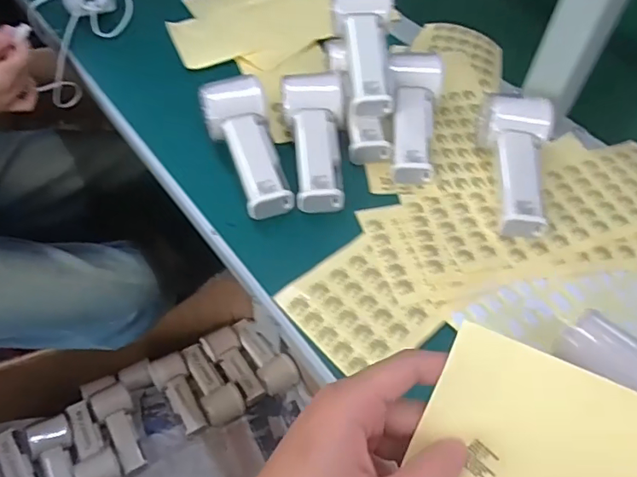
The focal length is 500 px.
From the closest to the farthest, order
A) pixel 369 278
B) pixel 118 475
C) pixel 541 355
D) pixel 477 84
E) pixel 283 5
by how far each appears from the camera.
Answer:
pixel 541 355 < pixel 369 278 < pixel 477 84 < pixel 283 5 < pixel 118 475

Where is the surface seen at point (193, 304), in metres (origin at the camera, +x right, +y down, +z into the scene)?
(-0.269, 0.142, 1.073)

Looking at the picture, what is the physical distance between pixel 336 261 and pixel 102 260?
39.7cm

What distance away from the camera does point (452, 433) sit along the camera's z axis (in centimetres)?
23.1

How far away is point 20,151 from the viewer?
781 millimetres

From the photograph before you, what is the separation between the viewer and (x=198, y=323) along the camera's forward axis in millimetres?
1072

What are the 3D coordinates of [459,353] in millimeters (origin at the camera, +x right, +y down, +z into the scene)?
(65, 53, 231)

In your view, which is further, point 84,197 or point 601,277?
point 84,197

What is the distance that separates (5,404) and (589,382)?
3.020 feet

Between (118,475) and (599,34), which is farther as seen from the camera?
(118,475)

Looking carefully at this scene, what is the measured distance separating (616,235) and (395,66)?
263 millimetres

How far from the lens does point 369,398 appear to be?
217mm

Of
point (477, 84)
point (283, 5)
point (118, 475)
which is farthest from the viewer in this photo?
point (118, 475)

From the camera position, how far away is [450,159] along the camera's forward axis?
1.662 ft

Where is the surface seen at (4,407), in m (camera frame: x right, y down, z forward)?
(-0.528, 0.285, 0.840)

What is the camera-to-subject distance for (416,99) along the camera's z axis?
50.8cm

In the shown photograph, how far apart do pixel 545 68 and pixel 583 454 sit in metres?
0.40

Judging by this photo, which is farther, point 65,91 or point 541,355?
point 65,91

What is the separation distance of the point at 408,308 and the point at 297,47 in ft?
1.25

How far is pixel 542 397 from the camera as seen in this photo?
9.00 inches

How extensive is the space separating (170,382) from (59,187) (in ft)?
1.23

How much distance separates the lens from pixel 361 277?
1.371ft

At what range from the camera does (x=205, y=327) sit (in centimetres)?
107.9
